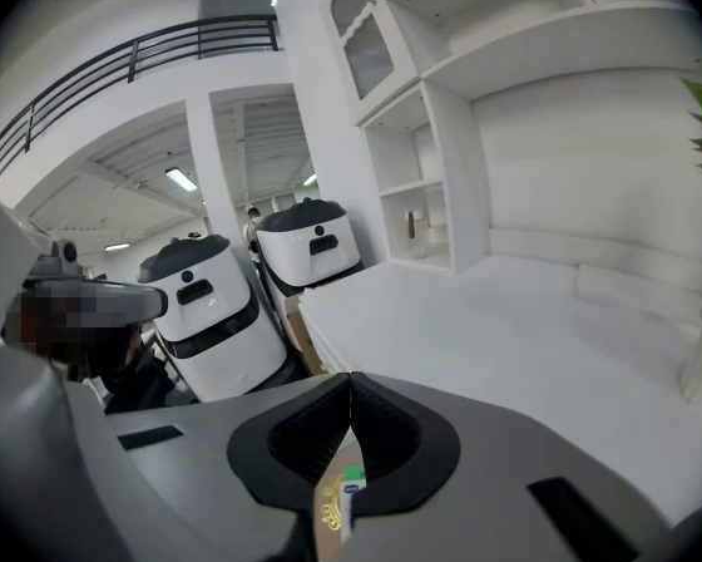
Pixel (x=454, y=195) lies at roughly 0.41 m from the camera.
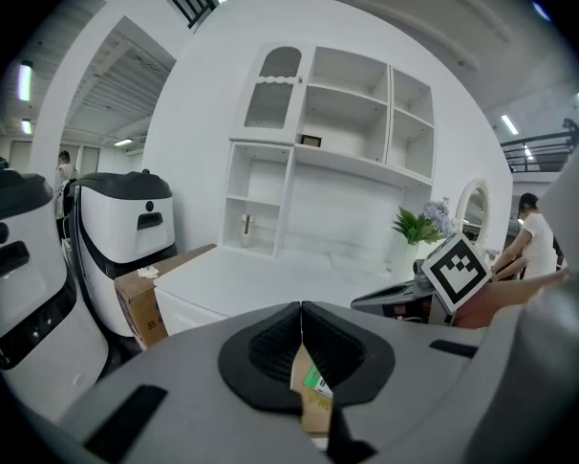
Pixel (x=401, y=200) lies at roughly 0.76 m from the camera.
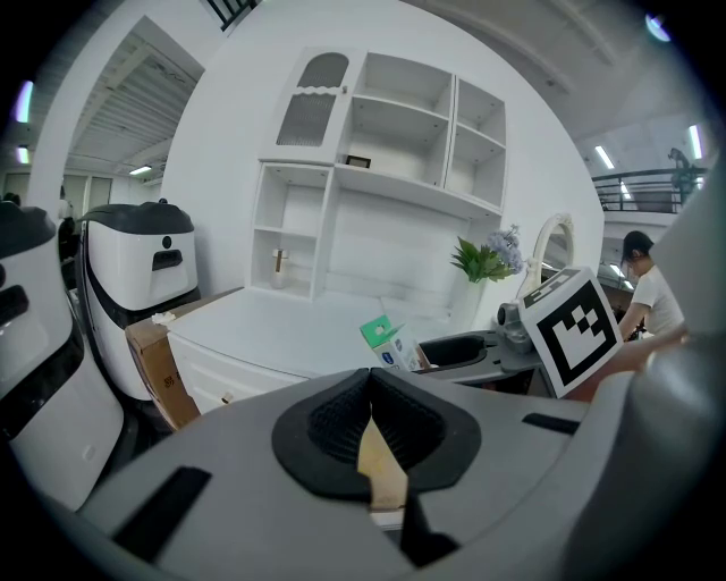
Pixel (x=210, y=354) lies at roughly 0.28 m from the camera.
